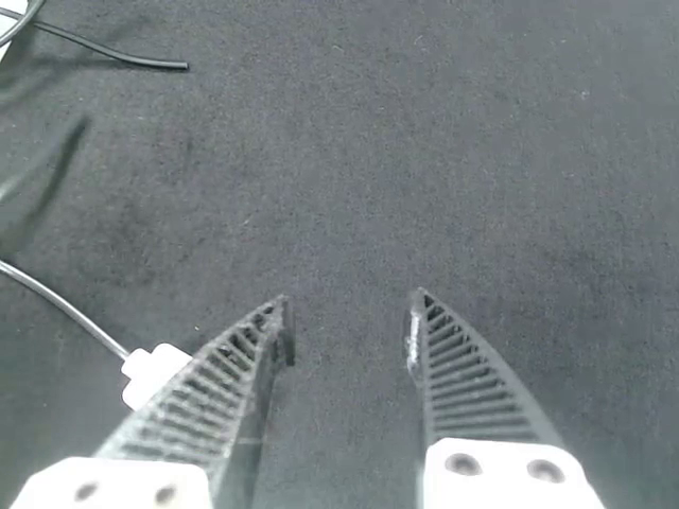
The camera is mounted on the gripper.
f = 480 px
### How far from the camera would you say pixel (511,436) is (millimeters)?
89 millimeters.

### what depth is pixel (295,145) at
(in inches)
9.8 inches.

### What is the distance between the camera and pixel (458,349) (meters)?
0.109 meters.

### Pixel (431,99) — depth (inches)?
10.5 inches.

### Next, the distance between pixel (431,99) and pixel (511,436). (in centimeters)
21.3 centimeters.

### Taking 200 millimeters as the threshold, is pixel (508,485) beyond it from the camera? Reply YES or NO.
NO.

